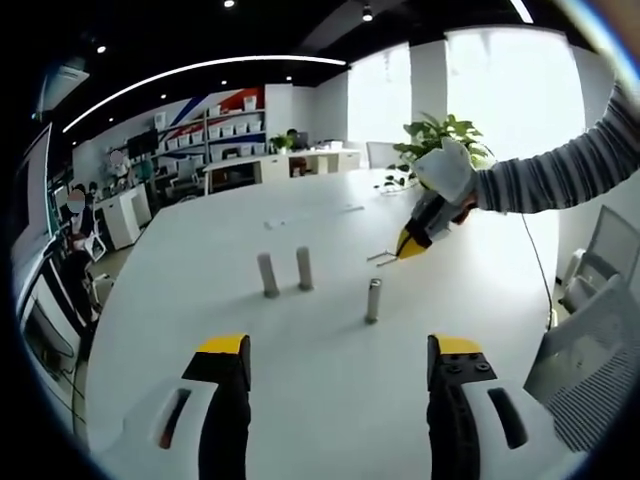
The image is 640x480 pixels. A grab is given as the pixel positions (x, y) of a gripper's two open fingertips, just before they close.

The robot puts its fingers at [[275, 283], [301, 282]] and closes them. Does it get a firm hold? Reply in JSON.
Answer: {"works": false, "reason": "misses"}

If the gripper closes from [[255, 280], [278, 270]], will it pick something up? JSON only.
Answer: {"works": true}

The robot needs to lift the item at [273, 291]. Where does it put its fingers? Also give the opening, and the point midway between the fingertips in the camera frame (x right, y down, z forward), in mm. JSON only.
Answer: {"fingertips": [[256, 275], [278, 275]], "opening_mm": 33, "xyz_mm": [-94, 44, 291]}

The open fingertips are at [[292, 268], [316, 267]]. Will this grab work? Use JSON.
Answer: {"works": true}

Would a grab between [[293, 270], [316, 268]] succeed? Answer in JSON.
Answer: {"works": true}

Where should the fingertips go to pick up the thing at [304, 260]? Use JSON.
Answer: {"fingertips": [[291, 269], [318, 267]]}

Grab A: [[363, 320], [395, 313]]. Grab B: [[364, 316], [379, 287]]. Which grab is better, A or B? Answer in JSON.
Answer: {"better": "B", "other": "misses"}

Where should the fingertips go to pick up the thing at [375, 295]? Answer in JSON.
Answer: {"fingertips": [[361, 292], [387, 310]]}

